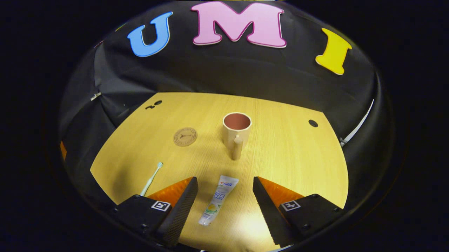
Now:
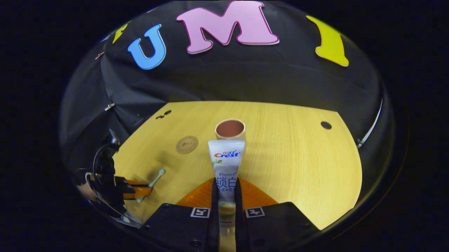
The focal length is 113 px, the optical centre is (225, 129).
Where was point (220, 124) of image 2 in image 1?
[227, 117]
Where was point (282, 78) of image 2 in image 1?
[279, 79]
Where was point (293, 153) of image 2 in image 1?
[287, 146]
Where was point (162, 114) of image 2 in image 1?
[152, 105]
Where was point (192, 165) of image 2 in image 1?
[194, 157]
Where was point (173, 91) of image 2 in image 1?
[166, 80]
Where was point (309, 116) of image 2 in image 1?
[298, 114]
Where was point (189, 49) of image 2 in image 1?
[196, 39]
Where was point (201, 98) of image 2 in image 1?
[194, 90]
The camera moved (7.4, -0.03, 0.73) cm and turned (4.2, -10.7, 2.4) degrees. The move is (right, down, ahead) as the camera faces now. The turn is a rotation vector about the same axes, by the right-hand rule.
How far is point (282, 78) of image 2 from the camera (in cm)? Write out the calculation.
Same point in image 1: (279, 79)
Lens distortion: too large to triangulate
Estimated depth ~ 37.7 cm
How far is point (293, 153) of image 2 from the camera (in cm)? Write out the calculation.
Same point in image 1: (287, 146)
Lens distortion: too large to triangulate
Estimated depth ~ 28.6 cm
